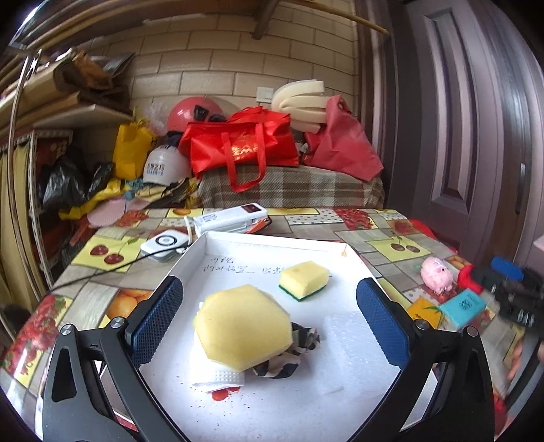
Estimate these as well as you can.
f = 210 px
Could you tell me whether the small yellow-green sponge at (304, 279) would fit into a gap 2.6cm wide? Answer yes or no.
no

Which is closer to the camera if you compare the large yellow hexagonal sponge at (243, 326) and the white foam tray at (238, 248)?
the large yellow hexagonal sponge

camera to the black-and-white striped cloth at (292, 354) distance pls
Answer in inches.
around 5.4in

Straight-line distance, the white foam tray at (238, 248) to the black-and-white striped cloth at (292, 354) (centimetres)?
around 22.4cm

